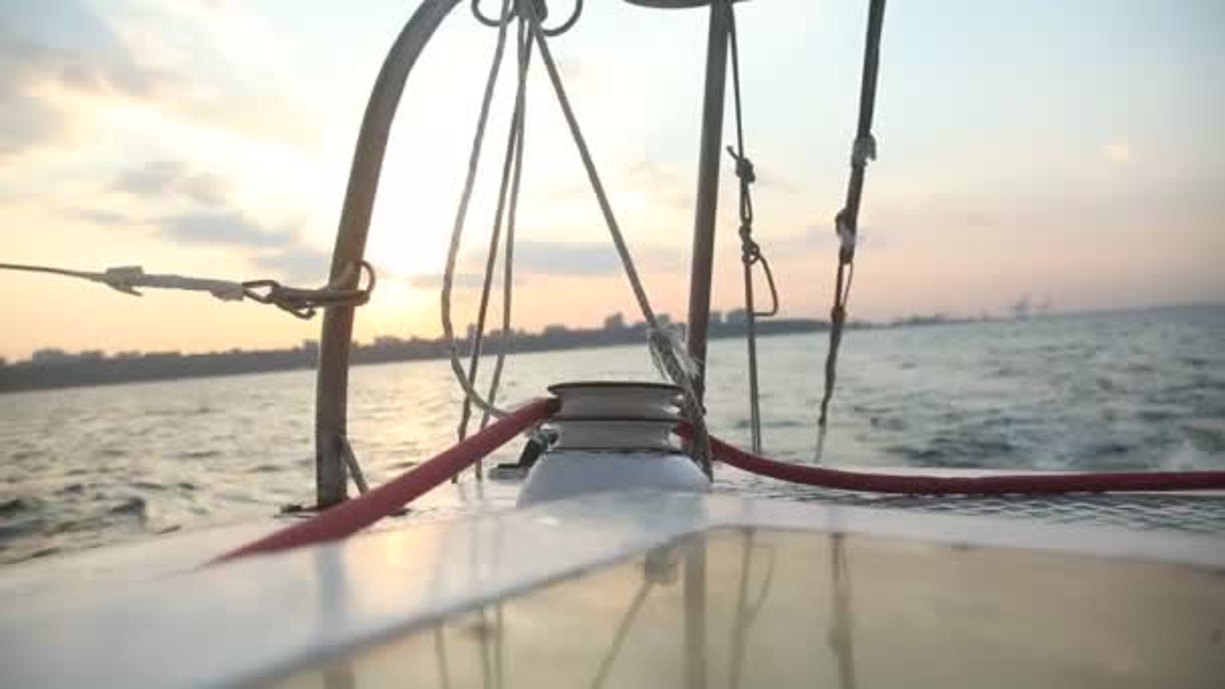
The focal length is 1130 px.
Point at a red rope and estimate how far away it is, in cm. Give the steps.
Pixel: (399, 488)
Endpoints: (214, 561), (557, 403)
Size in the image = √((557 − 214)² + (561 − 403)²) = 378 px
True size ≈ 24.0 cm
Distance from the camera = focal length × true size ÷ size in the image = 1130 × 24.0 ÷ 378 = 71.7 cm
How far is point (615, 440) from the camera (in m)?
0.920
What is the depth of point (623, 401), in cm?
92.6
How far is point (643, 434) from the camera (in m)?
0.925
